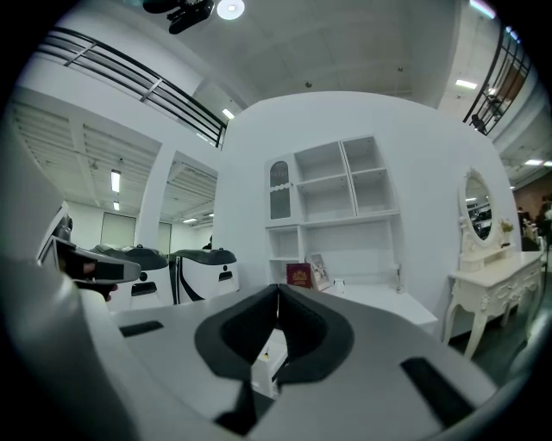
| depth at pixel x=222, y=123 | 8.1 ft |
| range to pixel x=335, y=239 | 3.5 ft |
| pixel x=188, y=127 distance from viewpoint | 6.0 ft |
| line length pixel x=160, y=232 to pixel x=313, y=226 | 25.6 ft |
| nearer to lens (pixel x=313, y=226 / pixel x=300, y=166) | pixel x=313, y=226 |
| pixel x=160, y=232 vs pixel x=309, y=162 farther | pixel x=160, y=232 |
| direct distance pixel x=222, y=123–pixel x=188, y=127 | 3.0 ft |
